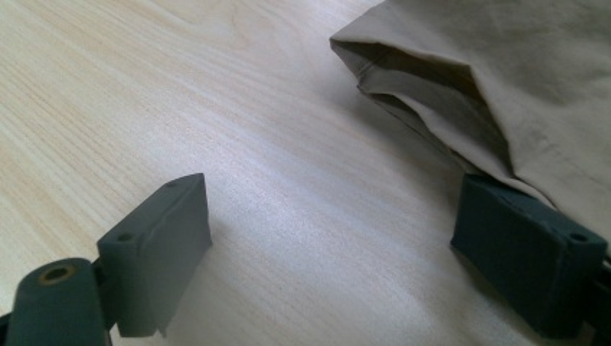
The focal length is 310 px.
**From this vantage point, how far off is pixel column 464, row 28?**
roughly 11 cm

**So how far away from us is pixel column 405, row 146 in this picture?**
roughly 12 cm

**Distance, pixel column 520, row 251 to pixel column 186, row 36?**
roughly 16 cm

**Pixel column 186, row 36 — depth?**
roughly 15 cm

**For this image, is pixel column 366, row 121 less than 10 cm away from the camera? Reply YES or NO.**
NO

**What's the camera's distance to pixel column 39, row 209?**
roughly 11 cm

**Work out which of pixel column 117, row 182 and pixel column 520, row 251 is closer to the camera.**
pixel column 520, row 251

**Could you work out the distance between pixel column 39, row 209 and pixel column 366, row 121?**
roughly 12 cm

